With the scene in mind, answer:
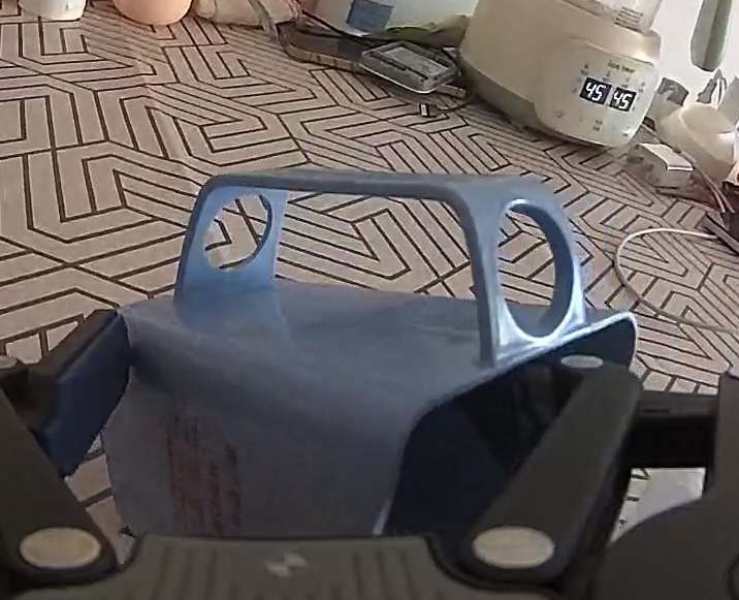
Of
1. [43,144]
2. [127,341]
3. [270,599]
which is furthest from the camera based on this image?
[43,144]

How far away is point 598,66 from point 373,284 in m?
0.32

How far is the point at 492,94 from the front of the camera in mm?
586

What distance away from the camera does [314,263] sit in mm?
330

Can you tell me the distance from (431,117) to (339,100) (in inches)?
2.86

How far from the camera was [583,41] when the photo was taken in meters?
0.54

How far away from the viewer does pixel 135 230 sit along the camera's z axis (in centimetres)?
30.1

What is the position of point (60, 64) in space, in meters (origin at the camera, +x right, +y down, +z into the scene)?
(-0.178, -0.132, 0.404)

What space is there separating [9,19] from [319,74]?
0.733ft

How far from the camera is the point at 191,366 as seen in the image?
12.9cm

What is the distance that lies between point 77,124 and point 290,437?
0.29 metres

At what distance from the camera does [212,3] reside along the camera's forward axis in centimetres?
54.0

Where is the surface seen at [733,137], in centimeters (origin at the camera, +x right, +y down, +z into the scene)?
(34.5, -13.6, 65.7)

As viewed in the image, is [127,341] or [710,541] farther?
[127,341]

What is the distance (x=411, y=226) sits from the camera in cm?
38.8

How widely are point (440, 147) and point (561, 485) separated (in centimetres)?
43.9

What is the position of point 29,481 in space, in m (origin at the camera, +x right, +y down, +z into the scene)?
(-0.033, 0.020, 0.071)

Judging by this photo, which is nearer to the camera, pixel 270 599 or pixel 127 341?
pixel 270 599

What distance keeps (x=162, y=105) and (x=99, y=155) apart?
78 mm

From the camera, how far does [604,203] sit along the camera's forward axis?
0.51 m

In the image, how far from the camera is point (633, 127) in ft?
1.92

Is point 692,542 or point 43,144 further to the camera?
point 43,144

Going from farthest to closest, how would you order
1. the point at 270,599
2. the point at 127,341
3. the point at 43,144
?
the point at 43,144
the point at 127,341
the point at 270,599
